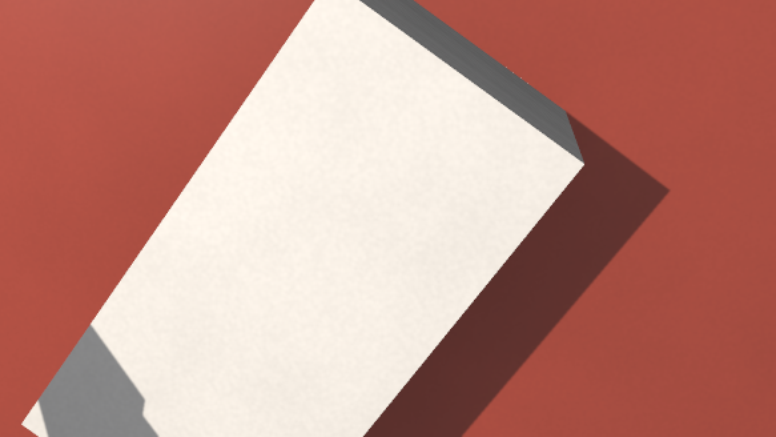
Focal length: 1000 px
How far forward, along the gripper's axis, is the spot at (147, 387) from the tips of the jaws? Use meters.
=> 0.016 meters
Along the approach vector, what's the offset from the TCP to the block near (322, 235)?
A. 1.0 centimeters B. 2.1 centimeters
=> B
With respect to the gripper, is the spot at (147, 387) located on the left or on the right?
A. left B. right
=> A
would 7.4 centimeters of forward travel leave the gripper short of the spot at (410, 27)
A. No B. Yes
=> A
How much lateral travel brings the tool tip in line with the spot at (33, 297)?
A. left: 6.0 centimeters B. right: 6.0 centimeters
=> A
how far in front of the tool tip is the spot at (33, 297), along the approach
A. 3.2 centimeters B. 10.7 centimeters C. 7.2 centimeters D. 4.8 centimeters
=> D
